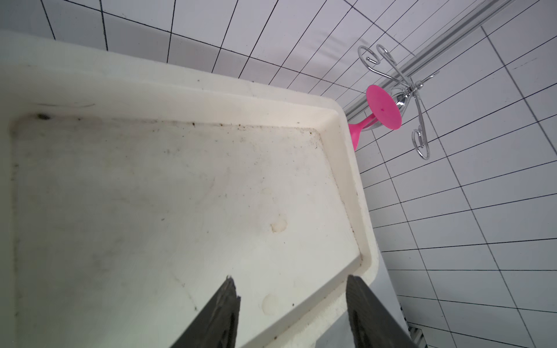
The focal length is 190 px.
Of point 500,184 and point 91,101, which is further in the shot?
point 500,184

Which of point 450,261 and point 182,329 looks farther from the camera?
point 450,261

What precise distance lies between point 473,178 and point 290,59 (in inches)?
20.55

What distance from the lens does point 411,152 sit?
589 millimetres

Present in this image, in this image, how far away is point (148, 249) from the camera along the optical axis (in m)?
0.116

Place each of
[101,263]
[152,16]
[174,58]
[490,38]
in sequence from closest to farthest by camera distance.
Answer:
[101,263]
[152,16]
[174,58]
[490,38]

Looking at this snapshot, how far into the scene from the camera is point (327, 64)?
46.9 cm

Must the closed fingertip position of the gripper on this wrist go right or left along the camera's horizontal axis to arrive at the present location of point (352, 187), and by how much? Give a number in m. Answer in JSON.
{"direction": "right", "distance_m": 0.073}

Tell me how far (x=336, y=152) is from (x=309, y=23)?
270 millimetres

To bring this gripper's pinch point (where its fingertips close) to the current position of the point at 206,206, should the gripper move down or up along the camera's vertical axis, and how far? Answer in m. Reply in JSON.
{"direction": "up", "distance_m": 0.029}

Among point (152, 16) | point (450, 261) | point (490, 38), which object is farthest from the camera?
point (450, 261)

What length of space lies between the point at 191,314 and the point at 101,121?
124mm

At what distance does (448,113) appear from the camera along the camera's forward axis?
1.677 feet

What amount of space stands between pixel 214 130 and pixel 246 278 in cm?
11.0

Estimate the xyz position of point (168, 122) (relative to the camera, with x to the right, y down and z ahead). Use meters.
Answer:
(-0.086, -0.035, 0.141)

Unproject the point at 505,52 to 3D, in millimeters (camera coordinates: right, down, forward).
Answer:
(479, -253, 428)

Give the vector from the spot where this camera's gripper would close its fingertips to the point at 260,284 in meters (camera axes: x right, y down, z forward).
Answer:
(-0.020, 0.027, 0.050)

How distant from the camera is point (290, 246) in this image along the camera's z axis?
169 mm

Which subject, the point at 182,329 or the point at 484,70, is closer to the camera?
the point at 182,329

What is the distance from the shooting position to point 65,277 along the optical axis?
9.5 centimetres

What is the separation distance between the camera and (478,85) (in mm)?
462

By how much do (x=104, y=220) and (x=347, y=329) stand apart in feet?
1.787

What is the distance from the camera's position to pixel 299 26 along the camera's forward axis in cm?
35.7

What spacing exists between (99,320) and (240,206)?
3.64 inches

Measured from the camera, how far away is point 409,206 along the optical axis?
0.607 meters

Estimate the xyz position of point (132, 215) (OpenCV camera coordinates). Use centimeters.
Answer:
(-9.3, 2.3, 11.6)

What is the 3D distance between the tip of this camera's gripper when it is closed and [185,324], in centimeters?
7.1
